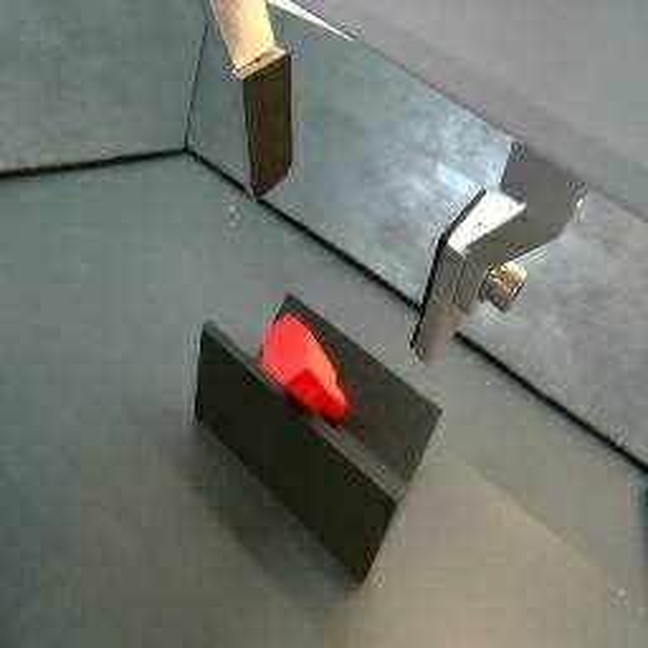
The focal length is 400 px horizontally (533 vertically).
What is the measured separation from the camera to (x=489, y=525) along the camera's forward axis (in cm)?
24.0

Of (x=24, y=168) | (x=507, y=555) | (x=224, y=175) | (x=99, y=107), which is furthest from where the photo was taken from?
(x=224, y=175)

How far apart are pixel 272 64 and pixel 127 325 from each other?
0.19m

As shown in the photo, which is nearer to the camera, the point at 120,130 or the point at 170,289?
the point at 170,289

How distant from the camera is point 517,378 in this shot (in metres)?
0.36

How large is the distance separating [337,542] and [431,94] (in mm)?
391

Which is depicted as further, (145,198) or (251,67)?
(145,198)

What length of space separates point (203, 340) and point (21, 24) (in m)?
0.35

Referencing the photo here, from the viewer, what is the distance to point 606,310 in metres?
0.35

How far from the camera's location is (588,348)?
13.59 inches

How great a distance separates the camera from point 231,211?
0.43 meters

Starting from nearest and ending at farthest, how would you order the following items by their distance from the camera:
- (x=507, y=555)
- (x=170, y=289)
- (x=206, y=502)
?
(x=206, y=502) → (x=507, y=555) → (x=170, y=289)

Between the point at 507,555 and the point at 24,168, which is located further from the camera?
the point at 24,168

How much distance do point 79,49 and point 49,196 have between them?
0.14 metres

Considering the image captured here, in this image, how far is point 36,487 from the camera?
182mm

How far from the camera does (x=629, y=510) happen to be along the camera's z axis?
0.927ft

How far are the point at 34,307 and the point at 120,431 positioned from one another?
0.342 feet

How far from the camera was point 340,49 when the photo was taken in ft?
1.59

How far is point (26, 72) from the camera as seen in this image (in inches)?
14.49

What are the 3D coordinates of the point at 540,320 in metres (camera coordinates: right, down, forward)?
(0.205, -0.005, 0.360)

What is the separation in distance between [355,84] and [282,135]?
0.36 m

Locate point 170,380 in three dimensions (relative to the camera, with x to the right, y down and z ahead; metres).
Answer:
(-0.091, 0.025, 0.248)

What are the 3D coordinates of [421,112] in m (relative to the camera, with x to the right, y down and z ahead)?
(0.118, -0.180, 0.441)
